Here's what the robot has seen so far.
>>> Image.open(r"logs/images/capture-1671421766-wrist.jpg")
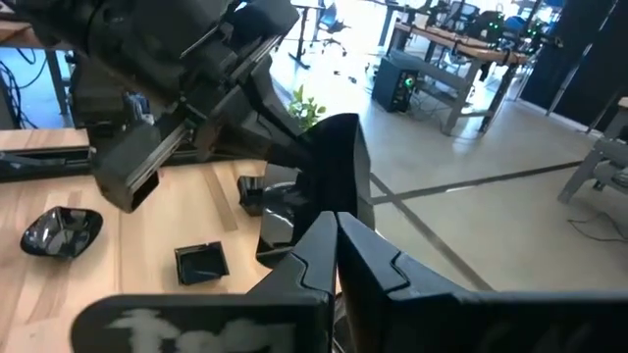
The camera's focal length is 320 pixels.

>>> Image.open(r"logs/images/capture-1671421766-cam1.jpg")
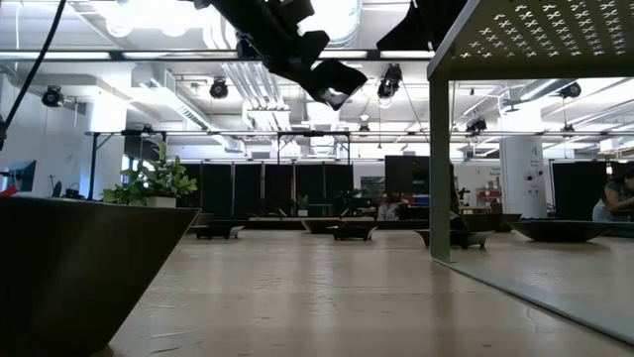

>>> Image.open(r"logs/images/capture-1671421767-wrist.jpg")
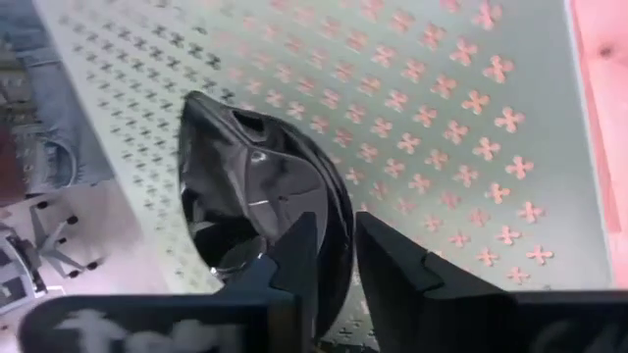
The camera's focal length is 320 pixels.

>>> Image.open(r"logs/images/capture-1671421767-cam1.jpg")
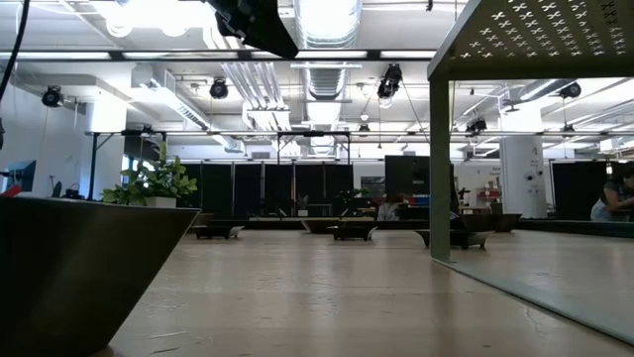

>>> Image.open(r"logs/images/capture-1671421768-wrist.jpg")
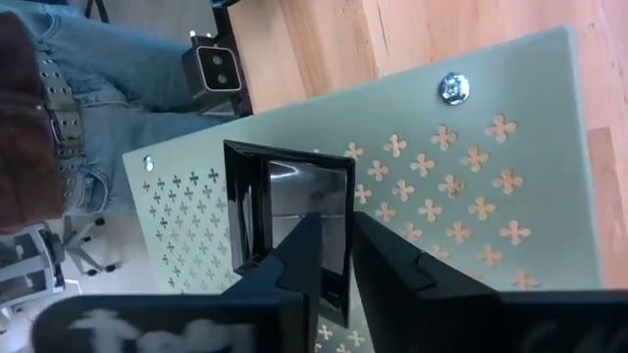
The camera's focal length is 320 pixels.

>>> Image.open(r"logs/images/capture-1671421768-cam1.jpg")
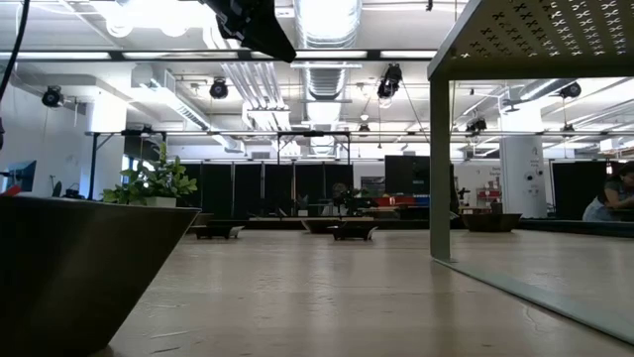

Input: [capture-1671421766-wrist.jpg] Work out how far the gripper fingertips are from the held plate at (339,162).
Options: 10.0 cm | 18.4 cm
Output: 10.0 cm
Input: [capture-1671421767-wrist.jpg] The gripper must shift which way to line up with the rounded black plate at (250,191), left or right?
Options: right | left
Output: left
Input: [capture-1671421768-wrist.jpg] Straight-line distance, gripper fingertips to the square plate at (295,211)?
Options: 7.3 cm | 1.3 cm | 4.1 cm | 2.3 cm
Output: 2.3 cm
